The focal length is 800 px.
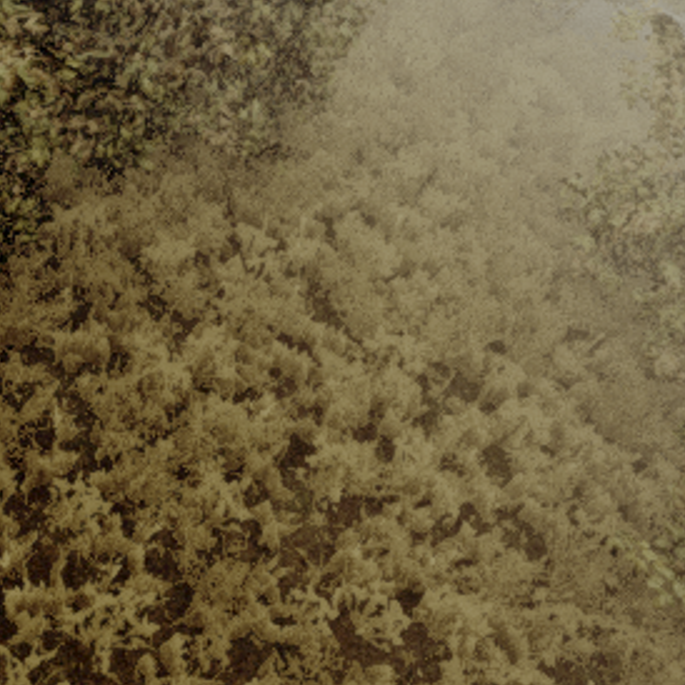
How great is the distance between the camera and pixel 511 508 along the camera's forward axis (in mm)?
7707

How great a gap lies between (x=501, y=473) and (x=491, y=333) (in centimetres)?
129

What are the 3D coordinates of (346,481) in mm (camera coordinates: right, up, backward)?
(-32, -1066, -6850)

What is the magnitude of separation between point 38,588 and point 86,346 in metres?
2.13

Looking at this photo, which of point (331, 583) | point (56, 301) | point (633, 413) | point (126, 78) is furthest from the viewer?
point (633, 413)

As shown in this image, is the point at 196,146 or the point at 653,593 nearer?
the point at 653,593

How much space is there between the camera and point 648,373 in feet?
32.3

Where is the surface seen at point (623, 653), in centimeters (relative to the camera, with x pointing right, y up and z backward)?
(208, -234, -734)

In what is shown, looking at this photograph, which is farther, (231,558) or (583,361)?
(583,361)

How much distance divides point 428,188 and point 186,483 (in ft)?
17.3

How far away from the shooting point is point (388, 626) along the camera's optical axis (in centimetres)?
618

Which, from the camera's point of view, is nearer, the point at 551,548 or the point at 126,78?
the point at 126,78

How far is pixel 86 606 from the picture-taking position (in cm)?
558

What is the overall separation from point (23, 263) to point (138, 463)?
7.09 ft

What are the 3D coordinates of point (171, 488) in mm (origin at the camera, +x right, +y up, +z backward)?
(-1266, -1029, -5888)

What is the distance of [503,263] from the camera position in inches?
366

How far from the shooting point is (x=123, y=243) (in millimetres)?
7575

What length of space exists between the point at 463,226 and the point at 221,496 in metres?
5.04

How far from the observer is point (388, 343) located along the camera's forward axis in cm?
776

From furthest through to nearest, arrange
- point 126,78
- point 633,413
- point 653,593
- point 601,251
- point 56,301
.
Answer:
1. point 601,251
2. point 633,413
3. point 653,593
4. point 56,301
5. point 126,78

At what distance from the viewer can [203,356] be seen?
7.02 m

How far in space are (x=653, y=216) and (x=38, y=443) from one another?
5.92 metres

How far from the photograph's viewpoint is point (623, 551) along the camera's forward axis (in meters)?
7.22
